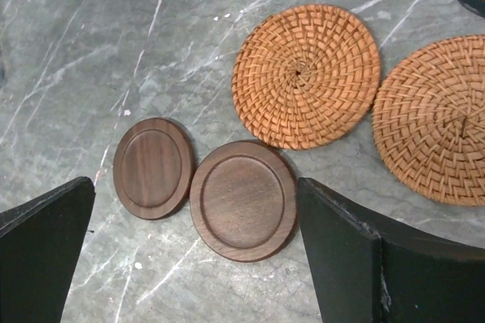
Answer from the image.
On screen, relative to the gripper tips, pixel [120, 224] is lower.
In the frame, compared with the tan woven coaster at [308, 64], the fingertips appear lower.
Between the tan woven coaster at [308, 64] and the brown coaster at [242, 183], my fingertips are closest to the brown coaster.
